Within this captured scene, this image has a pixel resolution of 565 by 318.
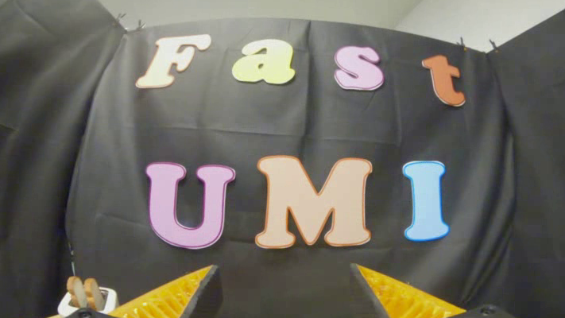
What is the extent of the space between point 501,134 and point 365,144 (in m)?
0.616

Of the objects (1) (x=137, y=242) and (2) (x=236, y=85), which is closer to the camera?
(1) (x=137, y=242)

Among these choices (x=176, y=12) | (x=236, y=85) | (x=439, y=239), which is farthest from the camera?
(x=176, y=12)

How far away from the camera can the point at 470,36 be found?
4.197ft

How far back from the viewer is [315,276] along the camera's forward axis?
680mm

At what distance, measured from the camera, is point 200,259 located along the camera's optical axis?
695mm

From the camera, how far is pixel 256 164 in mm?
784

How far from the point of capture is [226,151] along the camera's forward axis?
798 mm

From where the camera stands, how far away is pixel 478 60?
92.8 cm

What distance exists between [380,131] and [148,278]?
0.935 m

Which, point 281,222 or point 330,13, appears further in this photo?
point 330,13

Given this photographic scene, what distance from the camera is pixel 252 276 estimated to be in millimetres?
682

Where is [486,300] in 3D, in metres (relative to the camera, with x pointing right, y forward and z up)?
(0.735, 0.576, -0.582)

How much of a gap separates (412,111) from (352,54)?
0.345m

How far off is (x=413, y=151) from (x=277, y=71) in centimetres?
57.0

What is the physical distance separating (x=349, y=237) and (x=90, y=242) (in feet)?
2.889

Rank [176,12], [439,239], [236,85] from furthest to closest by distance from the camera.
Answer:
[176,12] > [236,85] > [439,239]

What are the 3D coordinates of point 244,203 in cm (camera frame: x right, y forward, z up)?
(-11.2, 74.3, -14.6)

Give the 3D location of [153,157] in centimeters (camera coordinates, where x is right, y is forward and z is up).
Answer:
(-42.9, 79.6, 0.7)

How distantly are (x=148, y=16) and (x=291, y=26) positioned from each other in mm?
2315

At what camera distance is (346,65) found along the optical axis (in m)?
0.899

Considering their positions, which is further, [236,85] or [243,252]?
[236,85]

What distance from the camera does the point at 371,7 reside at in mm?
2206
